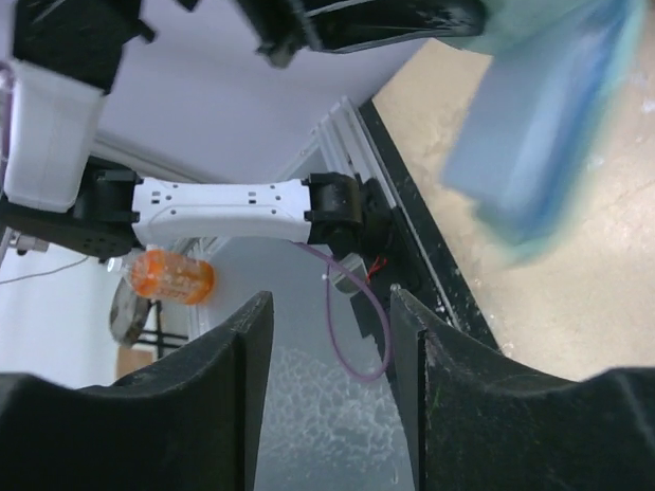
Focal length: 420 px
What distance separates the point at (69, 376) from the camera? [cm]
approx. 247.4 centimetres

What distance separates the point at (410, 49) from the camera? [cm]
approx. 66.8 centimetres

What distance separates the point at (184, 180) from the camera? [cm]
approx. 77.9 centimetres

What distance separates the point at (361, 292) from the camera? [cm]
approx. 59.9 centimetres

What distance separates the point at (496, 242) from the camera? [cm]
approx. 47.8 centimetres

